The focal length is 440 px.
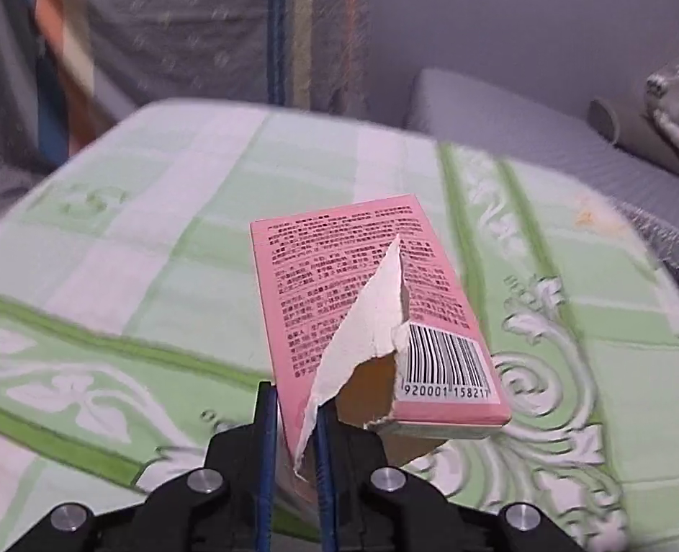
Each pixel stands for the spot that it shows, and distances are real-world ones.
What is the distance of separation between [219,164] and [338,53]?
950 mm

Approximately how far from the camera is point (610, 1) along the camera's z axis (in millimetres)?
1321

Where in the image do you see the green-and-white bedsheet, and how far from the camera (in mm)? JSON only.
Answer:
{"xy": [79, 331], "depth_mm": 240}

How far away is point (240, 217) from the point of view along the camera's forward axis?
365 millimetres

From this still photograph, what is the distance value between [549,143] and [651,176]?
19.55 inches

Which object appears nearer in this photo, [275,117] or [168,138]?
[168,138]

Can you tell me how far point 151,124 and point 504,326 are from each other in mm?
470

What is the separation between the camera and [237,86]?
125.8 cm

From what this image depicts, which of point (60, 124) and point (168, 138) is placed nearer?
point (168, 138)

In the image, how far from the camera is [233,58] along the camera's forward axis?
1.207m

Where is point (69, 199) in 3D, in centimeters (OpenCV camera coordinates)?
(-24.7, -7.2, 35.0)

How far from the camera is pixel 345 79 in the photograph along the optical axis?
4.213ft

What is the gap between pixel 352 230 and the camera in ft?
0.416

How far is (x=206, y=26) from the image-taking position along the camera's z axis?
114.8 centimetres

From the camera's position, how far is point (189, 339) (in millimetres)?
255

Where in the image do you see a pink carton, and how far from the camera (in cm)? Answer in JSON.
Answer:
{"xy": [367, 310], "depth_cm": 10.5}

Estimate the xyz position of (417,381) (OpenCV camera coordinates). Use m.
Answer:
(0.017, 0.022, 0.092)

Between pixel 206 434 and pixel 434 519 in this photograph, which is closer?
pixel 434 519

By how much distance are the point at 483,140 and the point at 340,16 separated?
0.553 metres
